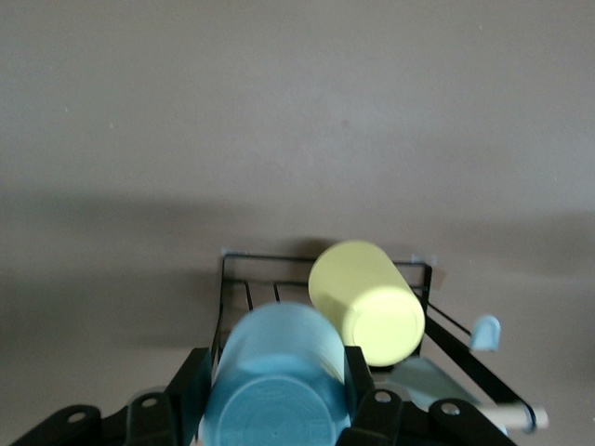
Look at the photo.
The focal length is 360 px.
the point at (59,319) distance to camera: 36 cm
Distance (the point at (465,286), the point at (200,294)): 30 cm
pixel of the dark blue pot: not found
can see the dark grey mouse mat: no
